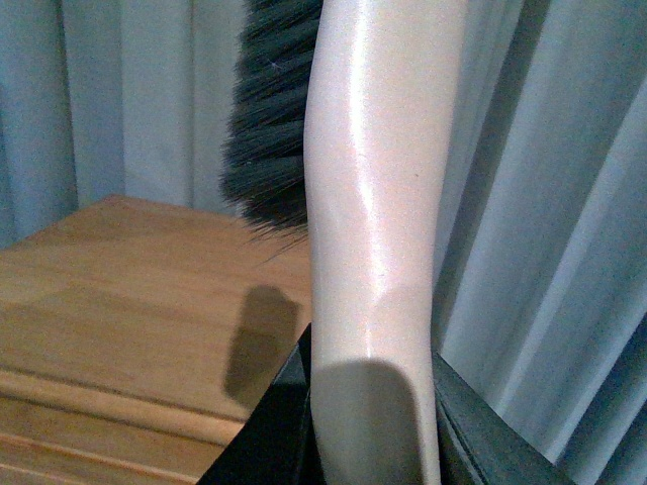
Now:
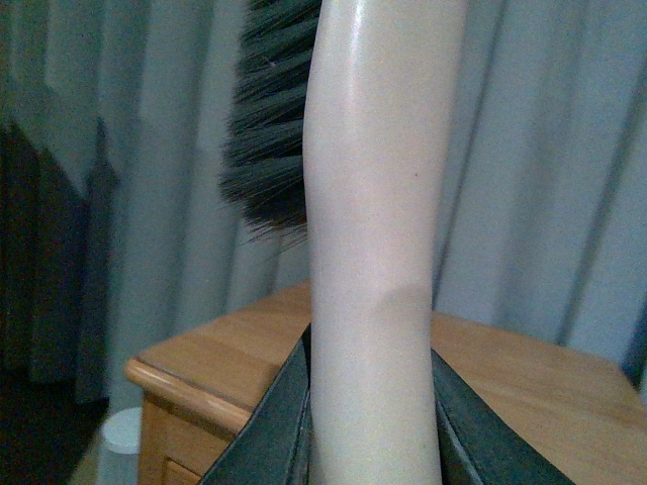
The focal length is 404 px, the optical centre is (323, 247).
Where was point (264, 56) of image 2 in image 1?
moved
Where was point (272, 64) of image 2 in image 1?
moved
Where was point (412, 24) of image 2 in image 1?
moved
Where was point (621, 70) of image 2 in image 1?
out of view
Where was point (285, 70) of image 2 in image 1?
moved
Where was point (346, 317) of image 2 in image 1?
moved
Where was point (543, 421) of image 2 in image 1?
out of view
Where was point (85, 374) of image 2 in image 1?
hidden
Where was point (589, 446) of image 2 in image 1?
out of view
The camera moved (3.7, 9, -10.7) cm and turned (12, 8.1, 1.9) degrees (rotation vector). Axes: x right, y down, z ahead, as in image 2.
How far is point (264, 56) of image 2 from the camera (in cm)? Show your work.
In image 1: it moved, so can't triangulate
Depth ≈ 11.1 cm
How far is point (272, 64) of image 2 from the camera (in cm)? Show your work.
In image 1: it moved, so can't triangulate
Depth ≈ 10.9 cm
